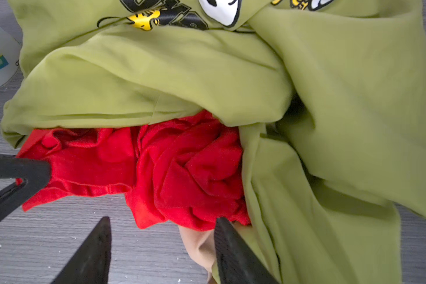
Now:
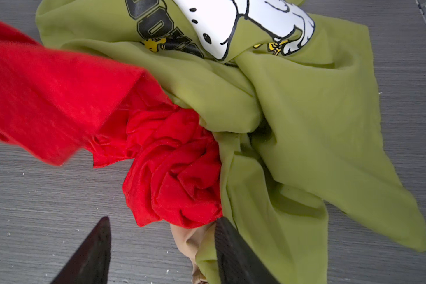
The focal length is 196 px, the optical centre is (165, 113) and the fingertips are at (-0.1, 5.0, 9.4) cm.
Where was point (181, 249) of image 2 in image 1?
[193, 256]
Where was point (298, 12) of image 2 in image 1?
out of view
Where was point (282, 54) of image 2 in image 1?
[310, 9]
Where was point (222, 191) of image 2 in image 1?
[245, 183]
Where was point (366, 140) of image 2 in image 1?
[422, 110]
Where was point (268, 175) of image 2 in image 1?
[305, 167]
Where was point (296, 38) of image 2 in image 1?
out of view
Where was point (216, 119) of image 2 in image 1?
[234, 112]
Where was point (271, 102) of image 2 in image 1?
[304, 70]
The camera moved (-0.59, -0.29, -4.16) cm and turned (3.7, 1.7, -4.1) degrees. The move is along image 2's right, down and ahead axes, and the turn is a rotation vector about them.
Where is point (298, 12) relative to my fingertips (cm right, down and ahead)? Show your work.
Same point in image 1: out of view, so can't triangulate
Depth ≈ 20.4 cm
Right of the camera ≈ 13.9 cm
Down from the camera ≈ -9.9 cm
Offset = (right, down, depth) - fingertips = (13.9, -9.9, 20.4) - (-0.1, 5.0, 9.4) = (14.0, -14.9, 11.0) cm
If I closed now, would that point be between the fingertips? no
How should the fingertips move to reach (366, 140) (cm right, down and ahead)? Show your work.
Same point in image 1: (422, 110)
Lens distortion: small
Without the rotation = (422, 110) rotated by (-3.7, -1.7, 4.1) degrees = (407, 140)
Disparity in x = 407 - 366 = 41 px
Pixels from centre = 407 - 165 = 242 px
Depth = (focal length * move right - pixels from centre * move ahead) / disparity = (196 * (-0.59) - 242 * (-4.16)) / 41 = (-115.64 - (-1006.72)) / 41 = 891.08 / 41 = 21.7 cm
Right of the camera ≈ 22.4 cm
Down from the camera ≈ 2.8 cm
Offset = (right, down, depth) - fingertips = (22.4, 2.8, 21.7) - (-0.1, 5.0, 9.4) = (22.5, -2.2, 12.3) cm
If I closed now, would that point be between the fingertips? no
